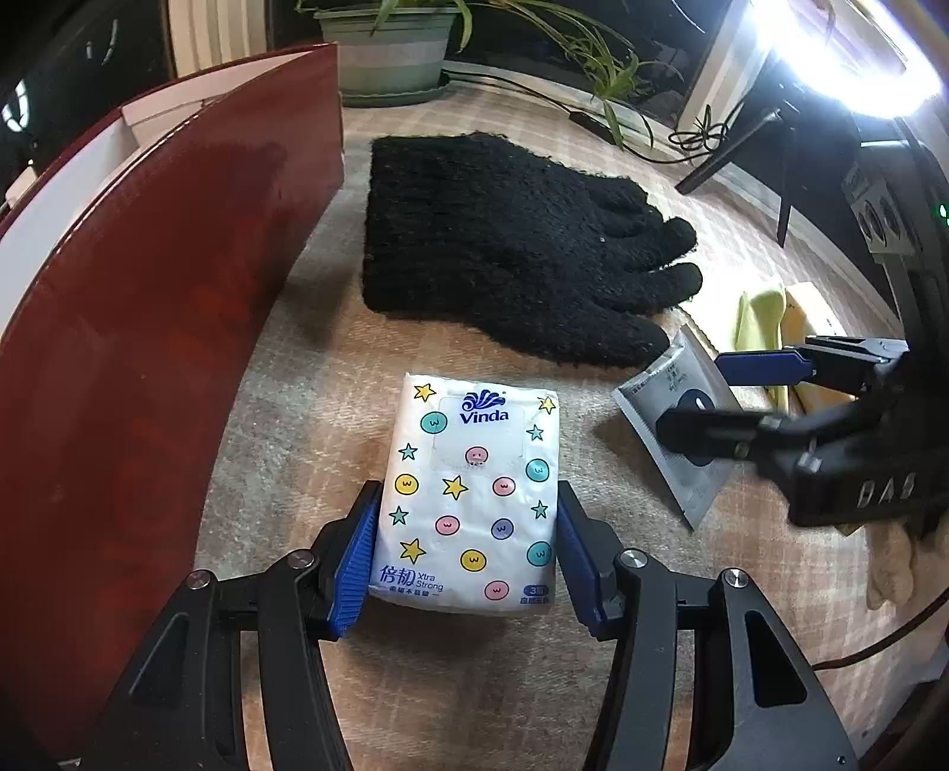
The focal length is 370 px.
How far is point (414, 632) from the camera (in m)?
0.106
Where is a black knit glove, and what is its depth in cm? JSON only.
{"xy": [509, 243], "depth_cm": 14.1}
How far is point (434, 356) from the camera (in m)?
0.156
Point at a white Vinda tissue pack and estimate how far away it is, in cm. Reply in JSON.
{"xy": [471, 492], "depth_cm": 10.3}
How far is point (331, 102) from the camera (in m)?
0.143
